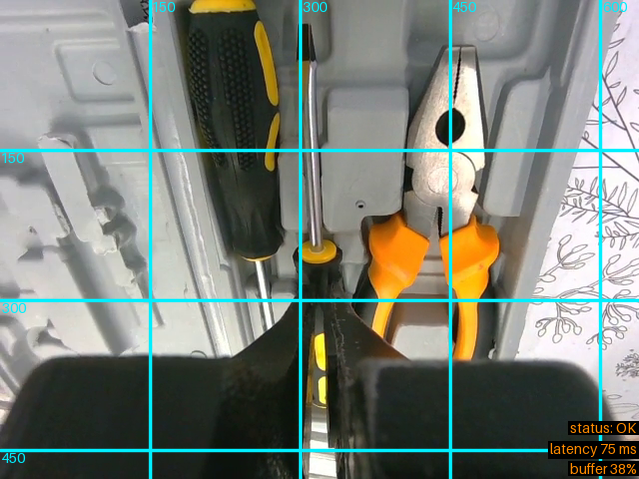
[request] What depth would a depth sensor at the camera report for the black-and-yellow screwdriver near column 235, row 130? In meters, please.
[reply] 0.113 metres
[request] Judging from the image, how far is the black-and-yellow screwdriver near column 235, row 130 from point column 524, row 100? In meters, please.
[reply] 0.082 metres
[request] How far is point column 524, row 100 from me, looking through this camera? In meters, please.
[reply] 0.108 metres
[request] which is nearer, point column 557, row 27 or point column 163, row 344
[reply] Point column 557, row 27
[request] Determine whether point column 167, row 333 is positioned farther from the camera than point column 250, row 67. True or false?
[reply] True
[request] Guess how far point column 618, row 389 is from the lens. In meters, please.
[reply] 0.195 metres
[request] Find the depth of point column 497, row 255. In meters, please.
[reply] 0.141 metres
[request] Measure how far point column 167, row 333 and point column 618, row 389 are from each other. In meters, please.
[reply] 0.224 metres
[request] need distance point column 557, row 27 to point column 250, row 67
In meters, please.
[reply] 0.084 metres
